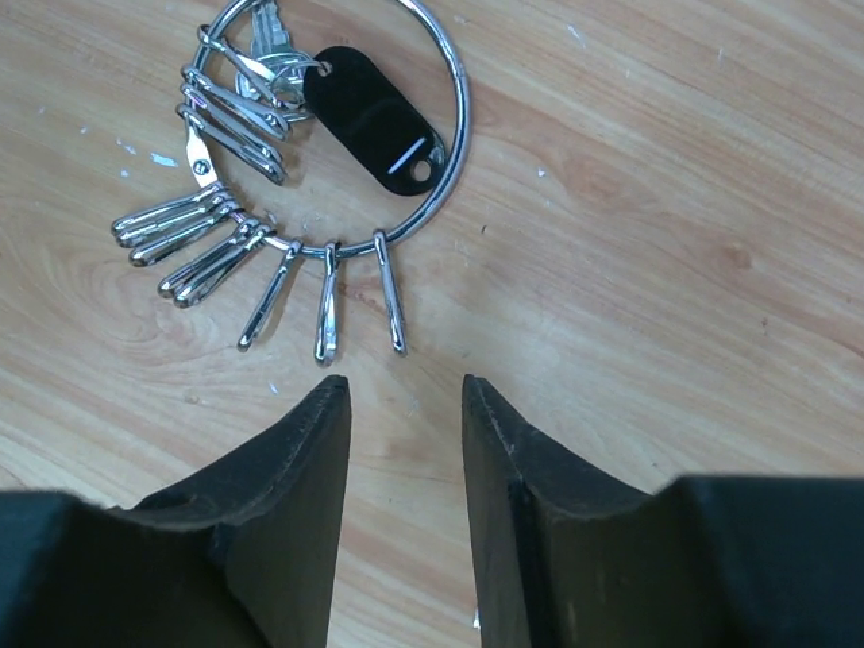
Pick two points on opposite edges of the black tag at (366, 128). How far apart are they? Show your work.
Actual size ≈ 2.1 cm
Opposite edges: (347, 147), (402, 95)
Size in pixels = √((402 - 347)² + (147 - 95)²) = 76 px
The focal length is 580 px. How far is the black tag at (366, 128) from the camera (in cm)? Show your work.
Depth = focal length · actual size / size in pixels = 580 · 2.1 / 76 = 16.0 cm
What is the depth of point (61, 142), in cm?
18.0
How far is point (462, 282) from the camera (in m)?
0.178
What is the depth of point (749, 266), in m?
0.171
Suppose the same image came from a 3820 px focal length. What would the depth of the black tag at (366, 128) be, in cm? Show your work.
Depth = focal length · actual size / size in pixels = 3820 · 2.1 / 76 = 105.6 cm
